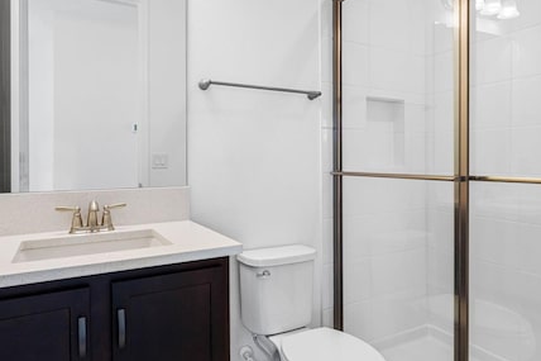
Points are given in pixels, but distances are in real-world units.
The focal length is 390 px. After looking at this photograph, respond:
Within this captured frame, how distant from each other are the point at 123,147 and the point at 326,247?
3.67 feet

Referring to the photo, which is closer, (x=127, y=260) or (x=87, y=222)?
(x=127, y=260)

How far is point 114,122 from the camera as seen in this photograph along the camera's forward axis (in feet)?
4.99

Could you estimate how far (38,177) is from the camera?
140 centimetres

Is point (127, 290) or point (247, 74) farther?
point (247, 74)

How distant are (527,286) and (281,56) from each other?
1.42 meters

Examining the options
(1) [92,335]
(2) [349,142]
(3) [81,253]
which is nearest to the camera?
(1) [92,335]

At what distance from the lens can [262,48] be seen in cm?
179

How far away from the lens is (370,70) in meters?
1.88

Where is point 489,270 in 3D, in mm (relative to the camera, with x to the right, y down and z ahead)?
(874, 352, 1627)

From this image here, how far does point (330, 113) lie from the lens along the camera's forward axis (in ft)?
6.64

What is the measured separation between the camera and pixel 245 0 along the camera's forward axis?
1.73 metres

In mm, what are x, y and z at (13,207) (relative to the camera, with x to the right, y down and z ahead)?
(-885, 88, 1349)

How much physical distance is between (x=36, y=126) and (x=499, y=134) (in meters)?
1.73

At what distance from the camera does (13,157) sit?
1362 mm

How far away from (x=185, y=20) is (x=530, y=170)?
1.45 meters

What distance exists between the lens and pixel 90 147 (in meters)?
1.48

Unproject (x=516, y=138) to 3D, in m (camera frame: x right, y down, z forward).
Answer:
(0.93, -0.16, 1.51)

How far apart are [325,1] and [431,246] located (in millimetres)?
1290

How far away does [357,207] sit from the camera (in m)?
1.99

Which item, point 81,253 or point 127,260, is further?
point 81,253

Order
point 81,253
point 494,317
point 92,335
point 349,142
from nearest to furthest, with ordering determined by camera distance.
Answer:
point 92,335 → point 81,253 → point 494,317 → point 349,142

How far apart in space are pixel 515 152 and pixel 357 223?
2.52ft
